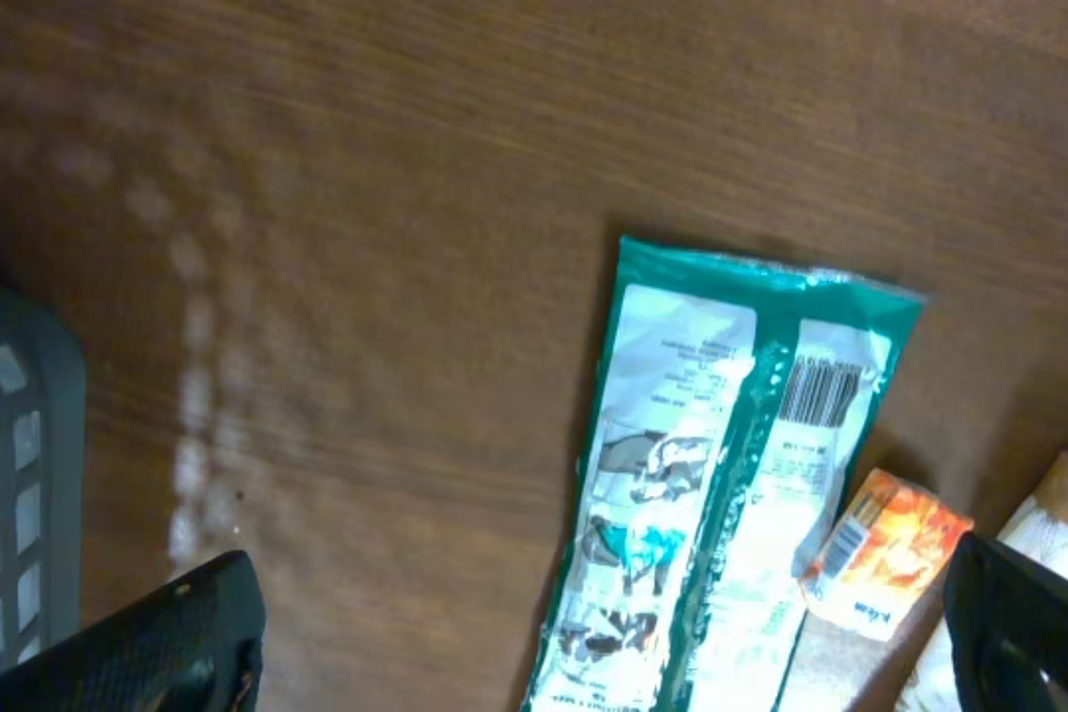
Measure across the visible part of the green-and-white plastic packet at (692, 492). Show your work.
Real size ≈ 12.7 cm
Endpoints: (578, 469), (832, 522)
Apparent size = √((832 − 578)² + (522 − 469)²) = 259 px
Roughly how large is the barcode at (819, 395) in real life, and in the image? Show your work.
Real size ≈ 2.9 cm
Endpoints: (812, 424), (828, 363)
Apparent size = √((828 − 812)² + (424 − 363)²) = 63 px
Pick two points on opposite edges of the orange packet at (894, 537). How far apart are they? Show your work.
Real size ≈ 7.8 cm
Endpoints: (838, 624), (926, 491)
Apparent size = √((926 − 838)² + (624 − 491)²) = 159 px
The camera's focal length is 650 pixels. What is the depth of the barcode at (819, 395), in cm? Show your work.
Depth = focal length × real size ÷ apparent size = 650 × 2.9 ÷ 63 = 29.9 cm
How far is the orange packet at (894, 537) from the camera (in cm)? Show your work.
Depth = focal length × real size ÷ apparent size = 650 × 7.8 ÷ 159 = 31.9 cm
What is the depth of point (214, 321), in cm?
28.7
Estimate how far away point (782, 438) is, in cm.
29.5
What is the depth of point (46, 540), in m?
0.27
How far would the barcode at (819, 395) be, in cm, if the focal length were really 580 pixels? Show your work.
Depth = focal length × real size ÷ apparent size = 580 × 2.9 ÷ 63 = 26.7 cm
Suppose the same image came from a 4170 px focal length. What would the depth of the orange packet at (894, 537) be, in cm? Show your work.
Depth = focal length × real size ÷ apparent size = 4170 × 7.8 ÷ 159 = 204.6 cm
